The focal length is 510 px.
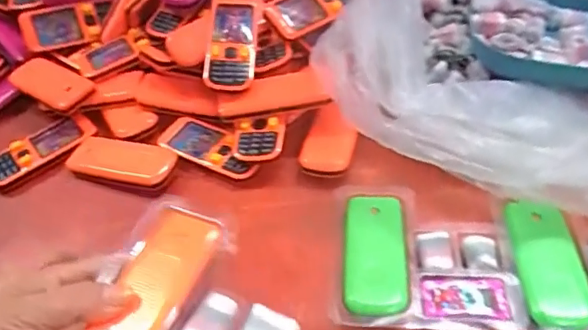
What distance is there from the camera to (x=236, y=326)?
0.908 ft

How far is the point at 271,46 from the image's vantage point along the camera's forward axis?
1.607 feet

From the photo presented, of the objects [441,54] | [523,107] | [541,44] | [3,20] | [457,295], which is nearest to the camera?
[457,295]

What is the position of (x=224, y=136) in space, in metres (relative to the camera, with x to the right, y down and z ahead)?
(-0.063, -0.026, 0.467)

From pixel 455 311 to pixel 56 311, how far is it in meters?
0.244

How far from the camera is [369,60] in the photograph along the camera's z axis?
17.06 inches

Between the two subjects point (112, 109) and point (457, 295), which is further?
point (112, 109)

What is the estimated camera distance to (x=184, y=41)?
18.63 inches

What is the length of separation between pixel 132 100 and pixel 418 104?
0.880 ft

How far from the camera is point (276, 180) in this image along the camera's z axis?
44.6 centimetres

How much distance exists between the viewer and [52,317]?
10.92 inches

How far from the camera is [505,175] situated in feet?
1.172

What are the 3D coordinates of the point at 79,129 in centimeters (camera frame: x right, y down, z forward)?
(-20.6, -3.4, 49.6)

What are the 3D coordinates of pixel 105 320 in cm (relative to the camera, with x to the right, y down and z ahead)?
(-10.4, 8.6, 28.4)

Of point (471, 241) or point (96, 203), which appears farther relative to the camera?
point (96, 203)

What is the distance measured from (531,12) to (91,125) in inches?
16.67

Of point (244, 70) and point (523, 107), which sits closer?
point (523, 107)

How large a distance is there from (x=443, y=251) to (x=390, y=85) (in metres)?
0.140

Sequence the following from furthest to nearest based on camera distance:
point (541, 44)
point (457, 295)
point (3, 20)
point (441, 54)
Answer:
point (3, 20)
point (441, 54)
point (541, 44)
point (457, 295)

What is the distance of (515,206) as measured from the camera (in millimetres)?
396

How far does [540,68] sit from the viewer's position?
0.417 metres

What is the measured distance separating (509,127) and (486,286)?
12.4 centimetres

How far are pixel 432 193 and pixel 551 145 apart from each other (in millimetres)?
94
